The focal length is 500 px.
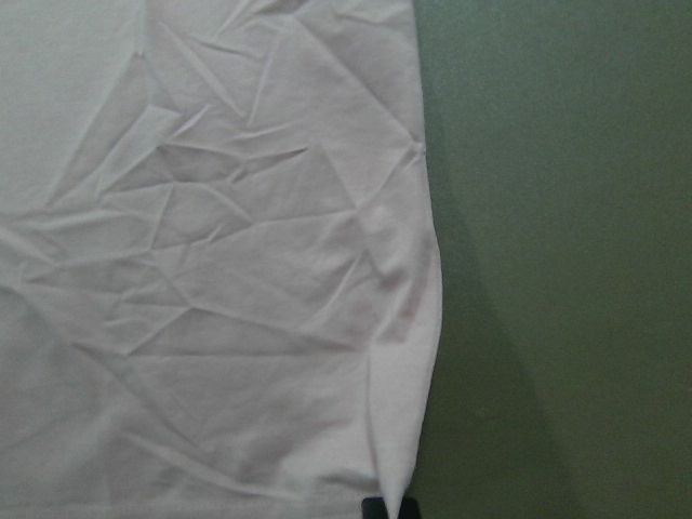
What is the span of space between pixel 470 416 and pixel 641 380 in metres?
0.063

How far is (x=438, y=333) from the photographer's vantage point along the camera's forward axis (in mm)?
188

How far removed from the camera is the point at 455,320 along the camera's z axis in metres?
0.188

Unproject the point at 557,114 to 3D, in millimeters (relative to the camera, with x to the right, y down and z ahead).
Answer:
(81, -55, 193)

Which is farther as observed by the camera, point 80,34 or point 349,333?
point 80,34

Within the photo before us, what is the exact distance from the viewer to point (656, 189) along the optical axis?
0.612ft

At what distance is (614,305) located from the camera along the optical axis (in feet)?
0.603

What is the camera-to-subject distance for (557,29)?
0.196 meters

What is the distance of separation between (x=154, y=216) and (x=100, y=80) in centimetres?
6.4

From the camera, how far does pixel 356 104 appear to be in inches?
7.87

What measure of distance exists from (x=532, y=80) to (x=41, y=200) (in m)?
0.205

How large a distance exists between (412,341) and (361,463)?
0.160ft

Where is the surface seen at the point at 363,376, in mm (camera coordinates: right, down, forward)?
(6, 45, 189)

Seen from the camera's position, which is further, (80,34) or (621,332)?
(80,34)

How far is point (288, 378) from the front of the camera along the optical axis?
19.2 centimetres

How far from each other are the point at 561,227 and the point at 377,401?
0.095m

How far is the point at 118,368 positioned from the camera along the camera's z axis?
0.651ft

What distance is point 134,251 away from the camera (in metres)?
0.202

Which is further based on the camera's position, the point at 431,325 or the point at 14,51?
the point at 14,51

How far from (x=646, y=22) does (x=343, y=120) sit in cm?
12.3

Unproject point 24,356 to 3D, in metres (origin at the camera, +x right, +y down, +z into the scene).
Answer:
(-0.131, 0.040, 0.202)
